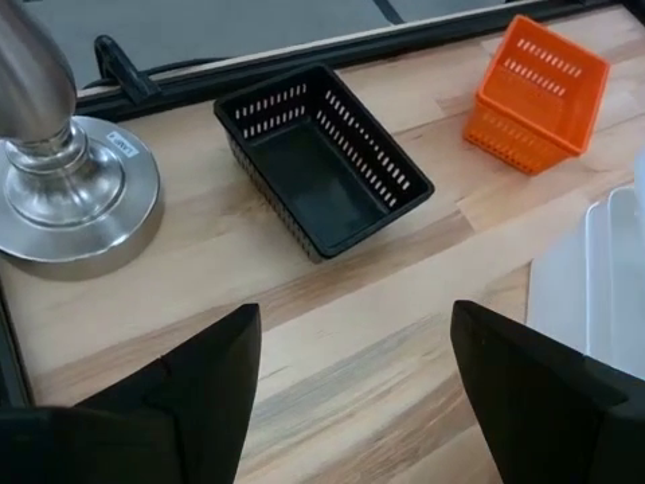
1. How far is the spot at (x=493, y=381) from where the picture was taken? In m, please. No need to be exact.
0.08 meters.
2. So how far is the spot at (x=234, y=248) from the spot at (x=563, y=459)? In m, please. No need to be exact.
0.31 meters.
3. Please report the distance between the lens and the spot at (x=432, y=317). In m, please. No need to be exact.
0.37 meters.
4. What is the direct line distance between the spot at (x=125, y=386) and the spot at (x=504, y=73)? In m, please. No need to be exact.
0.56 meters.
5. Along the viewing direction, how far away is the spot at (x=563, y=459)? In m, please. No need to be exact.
0.07 meters.
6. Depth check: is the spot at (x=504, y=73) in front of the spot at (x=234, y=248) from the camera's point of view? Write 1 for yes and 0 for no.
0
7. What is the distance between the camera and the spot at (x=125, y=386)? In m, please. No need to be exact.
0.06 meters.
